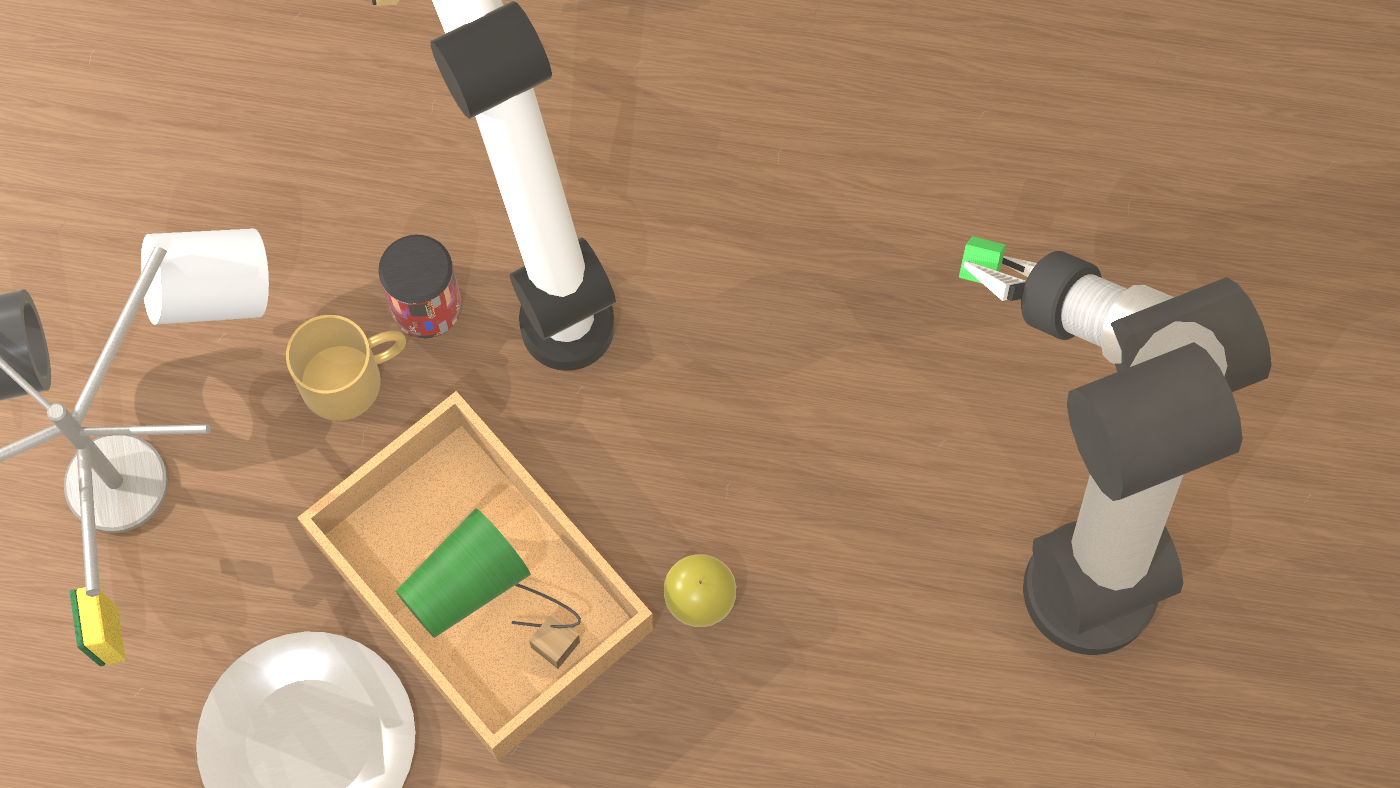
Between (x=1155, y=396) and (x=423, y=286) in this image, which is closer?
(x=1155, y=396)

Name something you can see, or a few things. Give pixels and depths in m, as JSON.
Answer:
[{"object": "block", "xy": [554, 641], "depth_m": 2.212}]

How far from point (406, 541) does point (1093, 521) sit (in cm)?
69.7

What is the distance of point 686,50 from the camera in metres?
2.459

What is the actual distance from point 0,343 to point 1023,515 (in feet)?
3.336

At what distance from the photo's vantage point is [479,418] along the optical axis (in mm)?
2245

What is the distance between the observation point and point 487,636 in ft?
7.375

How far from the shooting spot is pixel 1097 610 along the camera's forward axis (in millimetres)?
2130

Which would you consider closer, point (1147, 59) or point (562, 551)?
point (562, 551)

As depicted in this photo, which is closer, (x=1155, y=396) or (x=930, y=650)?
(x=1155, y=396)

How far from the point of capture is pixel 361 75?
2446 millimetres

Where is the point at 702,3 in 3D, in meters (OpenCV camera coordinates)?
(0.003, -0.428, 2.478)

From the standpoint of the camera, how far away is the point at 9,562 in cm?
227.0

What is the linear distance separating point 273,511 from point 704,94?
0.641 meters

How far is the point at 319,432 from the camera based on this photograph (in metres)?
2.317

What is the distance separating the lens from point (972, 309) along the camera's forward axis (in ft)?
7.766

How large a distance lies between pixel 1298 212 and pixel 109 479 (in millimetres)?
1266

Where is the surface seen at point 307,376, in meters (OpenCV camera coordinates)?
(-0.405, -0.018, 2.332)
